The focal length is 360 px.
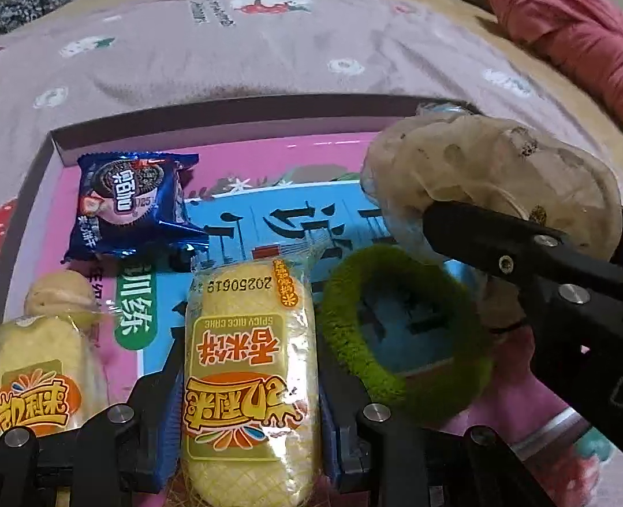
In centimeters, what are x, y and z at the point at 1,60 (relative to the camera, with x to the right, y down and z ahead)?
(-42.0, -28.0, 30.1)

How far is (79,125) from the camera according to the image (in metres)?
0.174

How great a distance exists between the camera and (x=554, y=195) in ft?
0.267

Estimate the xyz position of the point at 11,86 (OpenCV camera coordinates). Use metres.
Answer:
(-0.310, -0.184, 0.248)

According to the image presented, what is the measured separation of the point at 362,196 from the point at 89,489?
18.6 cm

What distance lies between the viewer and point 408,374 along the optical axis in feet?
0.456

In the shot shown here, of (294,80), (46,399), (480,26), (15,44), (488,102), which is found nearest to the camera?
(46,399)

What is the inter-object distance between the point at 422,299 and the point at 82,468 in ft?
0.485

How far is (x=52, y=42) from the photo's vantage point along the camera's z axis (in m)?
0.333

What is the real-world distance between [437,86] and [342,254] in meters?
0.233

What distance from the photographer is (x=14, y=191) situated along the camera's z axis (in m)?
0.169

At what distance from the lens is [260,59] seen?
11.40 inches

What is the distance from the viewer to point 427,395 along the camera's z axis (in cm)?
11.8

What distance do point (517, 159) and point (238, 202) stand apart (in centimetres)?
13.9

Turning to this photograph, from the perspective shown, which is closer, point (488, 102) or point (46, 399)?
point (46, 399)

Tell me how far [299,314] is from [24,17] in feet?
3.429

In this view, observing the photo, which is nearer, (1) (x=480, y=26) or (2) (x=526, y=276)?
(2) (x=526, y=276)

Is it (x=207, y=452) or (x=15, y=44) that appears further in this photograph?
(x=15, y=44)

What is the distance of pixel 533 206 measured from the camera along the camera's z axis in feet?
0.283

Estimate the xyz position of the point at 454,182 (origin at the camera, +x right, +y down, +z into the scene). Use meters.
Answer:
(0.043, -0.021, 0.099)

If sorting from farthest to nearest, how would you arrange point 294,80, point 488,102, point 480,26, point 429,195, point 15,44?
point 480,26
point 15,44
point 488,102
point 294,80
point 429,195

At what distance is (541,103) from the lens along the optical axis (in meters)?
0.360

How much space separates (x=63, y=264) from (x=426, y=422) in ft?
0.581
